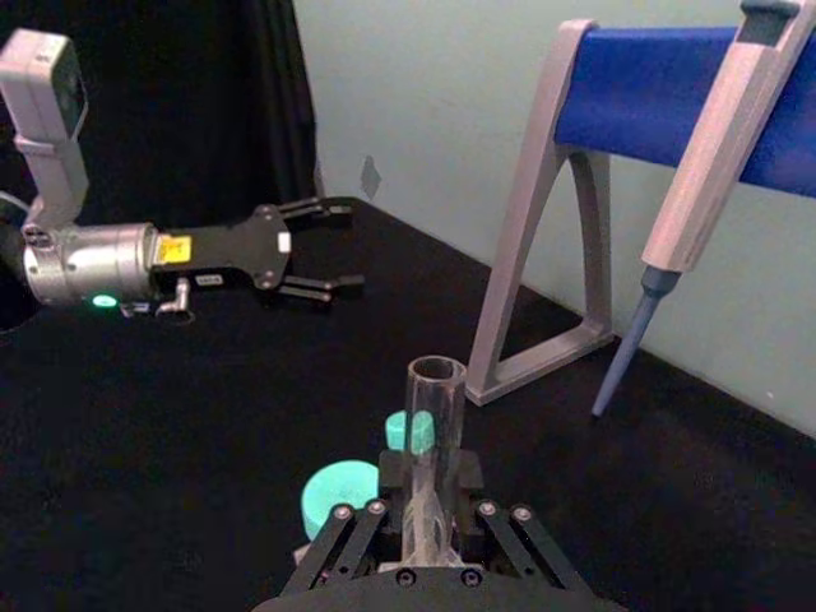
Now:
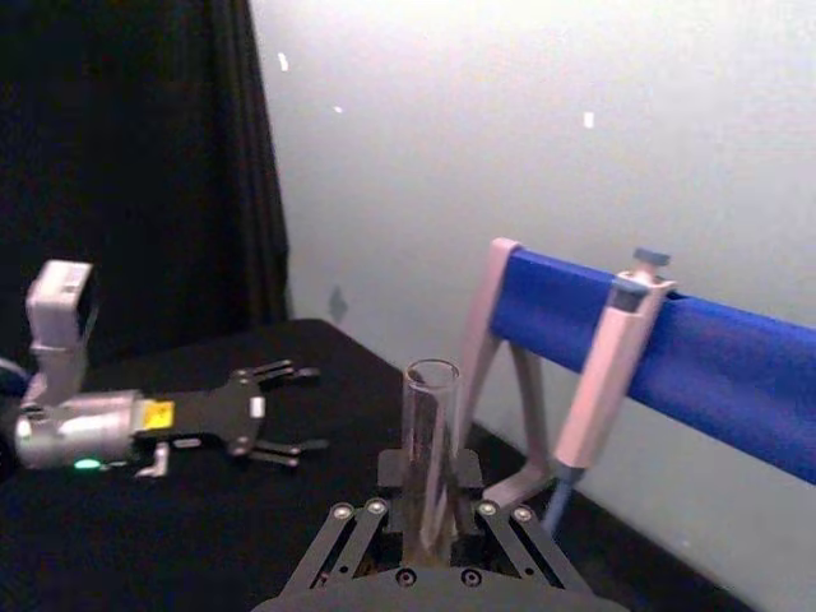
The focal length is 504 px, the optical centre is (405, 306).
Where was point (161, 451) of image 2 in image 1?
[181, 286]
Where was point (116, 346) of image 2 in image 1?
hidden
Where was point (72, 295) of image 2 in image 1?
[45, 64]
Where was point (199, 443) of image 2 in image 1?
[222, 280]
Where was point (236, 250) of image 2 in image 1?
[259, 123]
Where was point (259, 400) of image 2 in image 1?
[286, 236]
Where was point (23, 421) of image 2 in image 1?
[27, 250]
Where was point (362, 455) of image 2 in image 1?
[401, 316]
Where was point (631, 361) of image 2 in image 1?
[757, 124]
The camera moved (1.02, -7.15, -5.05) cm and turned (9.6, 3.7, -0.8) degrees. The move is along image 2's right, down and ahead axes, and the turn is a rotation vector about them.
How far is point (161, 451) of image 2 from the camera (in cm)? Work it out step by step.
In image 1: (181, 286)
Lens distortion: small
With the camera's turn undone = (181, 286) rotated by (-9.6, -3.7, 0.8) degrees = (139, 368)
Disparity in y = 368 - 451 = -83 px
Pixels from centre = 368 - 306 = 62 px
Depth = (focal length * move down - pixels from centre * move ahead) / disparity = (504 * (-7.15) - 62 * (-5.05)) / (-83) = (-3603.6 - (-313.1)) / (-83) = -3290.5 / (-83) = 39.6 cm
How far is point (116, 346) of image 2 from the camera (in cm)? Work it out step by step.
In image 1: hidden, so can't triangulate
Estimated depth ~ 89.8 cm
